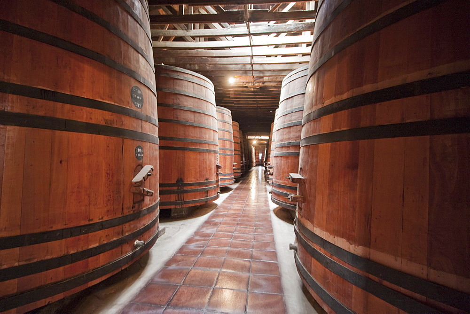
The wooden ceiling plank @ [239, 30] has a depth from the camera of 4.83 m.
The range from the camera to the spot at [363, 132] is 1.80 m.
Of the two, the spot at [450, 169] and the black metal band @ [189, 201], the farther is the black metal band @ [189, 201].
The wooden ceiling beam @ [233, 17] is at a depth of 4.35 m.
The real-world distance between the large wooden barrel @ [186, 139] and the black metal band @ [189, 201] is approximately 1.20 m.
